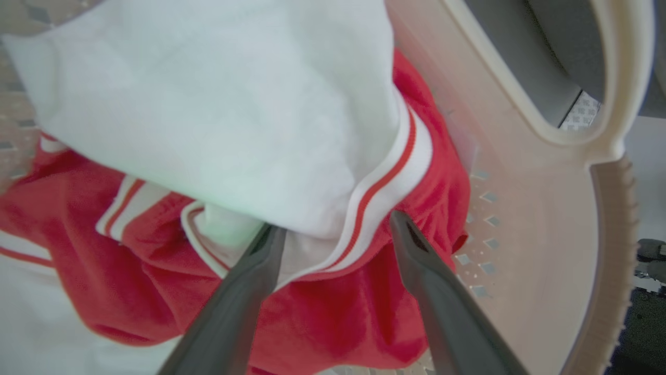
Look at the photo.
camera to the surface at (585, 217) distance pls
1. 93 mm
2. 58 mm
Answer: 1.
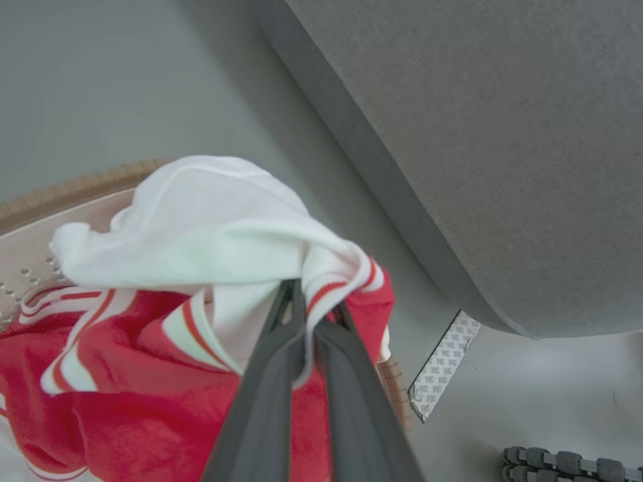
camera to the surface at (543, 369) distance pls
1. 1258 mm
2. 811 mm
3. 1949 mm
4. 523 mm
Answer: 4.
